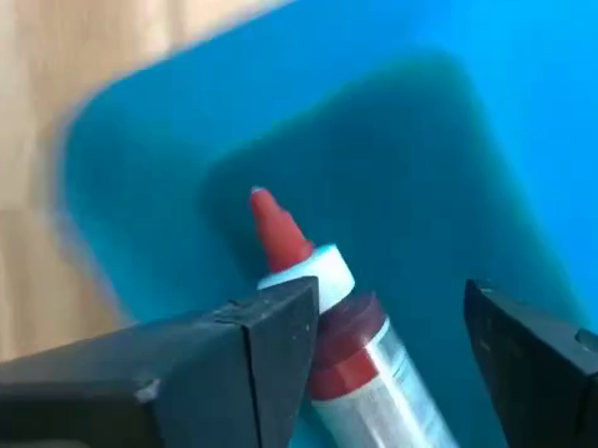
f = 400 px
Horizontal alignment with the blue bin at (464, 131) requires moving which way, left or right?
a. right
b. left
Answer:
a
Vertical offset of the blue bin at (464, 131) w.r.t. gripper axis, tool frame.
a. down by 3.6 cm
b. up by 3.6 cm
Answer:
b
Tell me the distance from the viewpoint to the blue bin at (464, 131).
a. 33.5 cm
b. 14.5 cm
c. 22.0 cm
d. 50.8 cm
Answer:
b
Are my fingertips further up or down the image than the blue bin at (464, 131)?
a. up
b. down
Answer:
b
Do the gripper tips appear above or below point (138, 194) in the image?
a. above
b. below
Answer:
b
